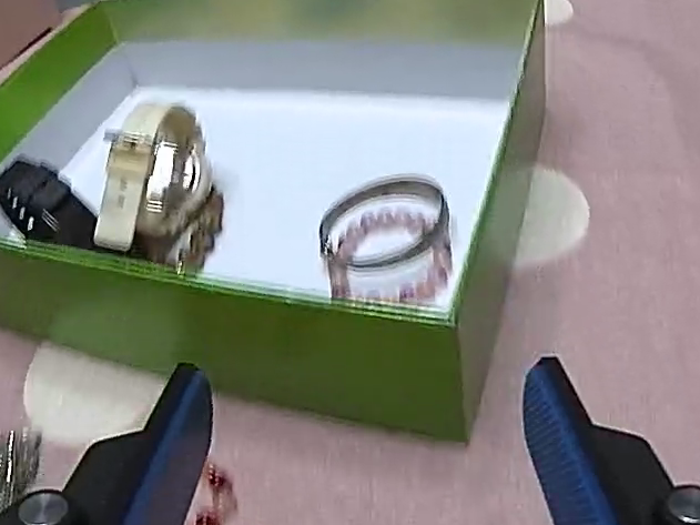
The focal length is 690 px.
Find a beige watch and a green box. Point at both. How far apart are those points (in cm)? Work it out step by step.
Beige watch: pixel (156, 174), depth ≈ 30.1 cm
Green box: pixel (378, 364), depth ≈ 20.3 cm
Difference in the image plane ≈ 11.7 cm
Depth difference = 30.1 - 20.3 = 9.8 cm
Straight-line distance = √(difference in the image plane² + depth difference²) = √(11.7² + 9.8²) = 15.3 cm
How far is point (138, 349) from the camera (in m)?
0.25
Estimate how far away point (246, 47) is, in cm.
39.4
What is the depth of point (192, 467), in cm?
10.4
